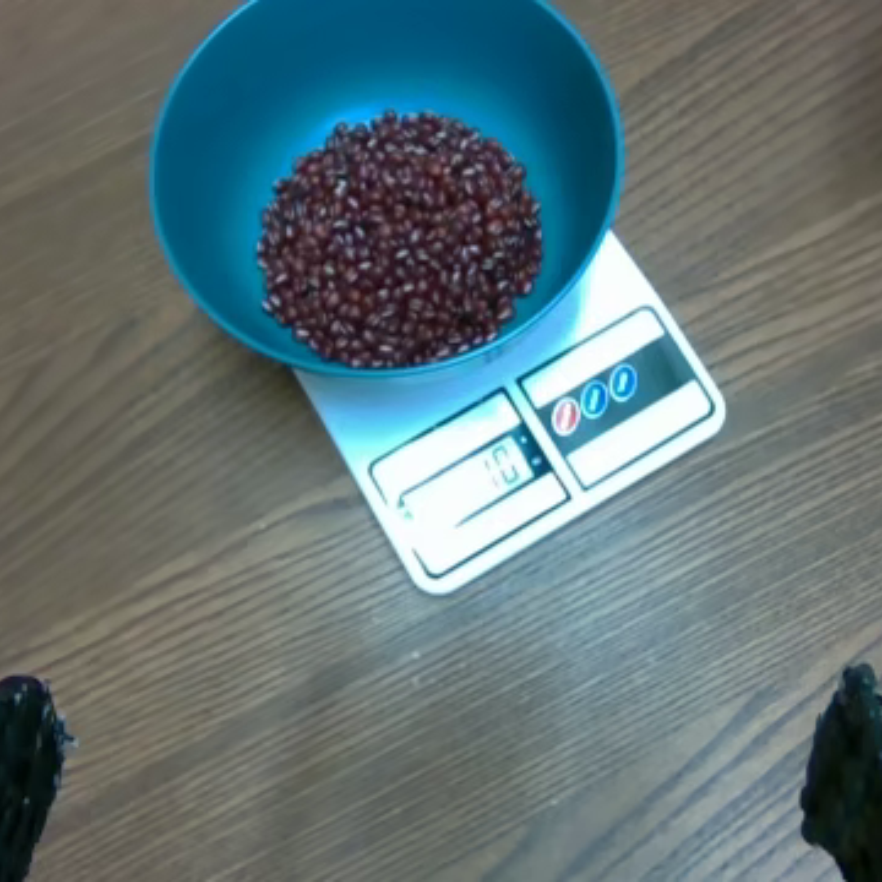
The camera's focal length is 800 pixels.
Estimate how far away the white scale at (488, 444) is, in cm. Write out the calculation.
Real size ≈ 15.0 cm
Opposite edges: (363, 489), (669, 318)
Apparent size = √((669 − 363)² + (489 − 318)²) = 351 px
Depth = focal length × real size / apparent size = 800 × 15.0 / 351 = 34.2 cm
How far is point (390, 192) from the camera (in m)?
0.33
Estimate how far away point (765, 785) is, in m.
0.32
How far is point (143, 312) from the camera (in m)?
0.38
